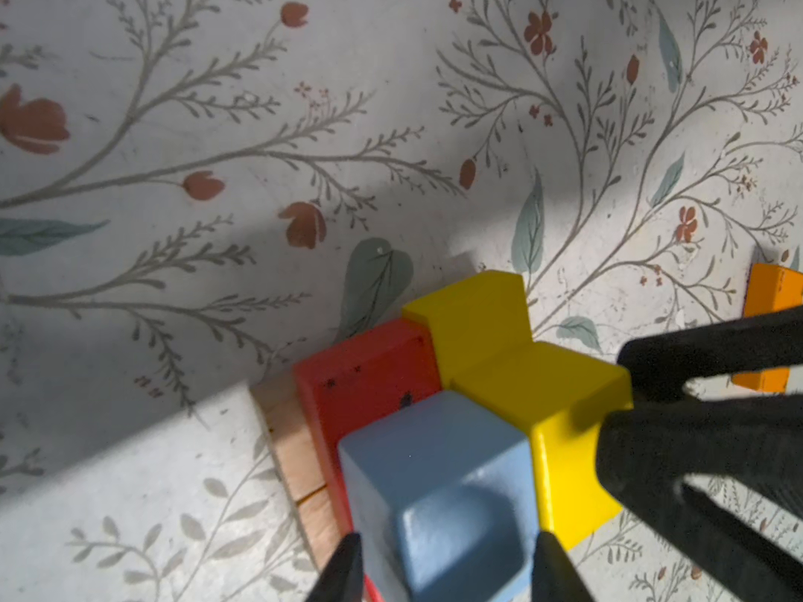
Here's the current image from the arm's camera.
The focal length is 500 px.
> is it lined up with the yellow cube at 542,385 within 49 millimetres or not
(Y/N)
Y
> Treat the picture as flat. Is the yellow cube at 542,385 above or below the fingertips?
above
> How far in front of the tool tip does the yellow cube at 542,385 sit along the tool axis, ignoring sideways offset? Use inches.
1 inch
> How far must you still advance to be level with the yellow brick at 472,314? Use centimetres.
5 centimetres
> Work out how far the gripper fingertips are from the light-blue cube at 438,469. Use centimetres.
2 centimetres
